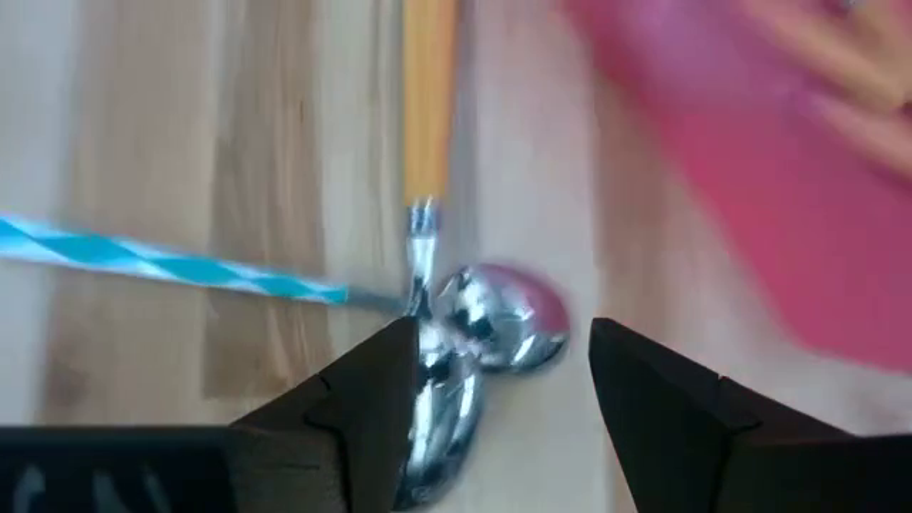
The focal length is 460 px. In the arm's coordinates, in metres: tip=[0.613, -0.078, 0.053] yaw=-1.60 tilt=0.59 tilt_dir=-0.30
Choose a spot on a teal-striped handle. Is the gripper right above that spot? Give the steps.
Teal-striped handle: at (33, 241)
Going straight down, the gripper lands at: (476, 341)
Gap right in the picture: about -0.123 m
Gap up in the picture: about 0.025 m
Picture right, in the arm's axes = (cos(yaw), sin(yaw)) = (cos(-1.60), sin(-1.60)) = (-0.029, -1.000)
Picture up, in the arm's axes = (-sin(yaw), cos(yaw)) = (1.000, -0.029)
Move = gap right * picture right + gap up * picture up = -0.123 * (-0.029, -1.000) + 0.025 * (1.000, -0.029) = (0.029, 0.122) m
New position = tip + move = (0.613, -0.078) + (0.029, 0.122) = (0.642, 0.044) m
Length of the move = sqrt(0.029^2 + 0.122^2) = 0.125 m
Lined up (within 0.02 m)? 0.125 >= 0.02, so no
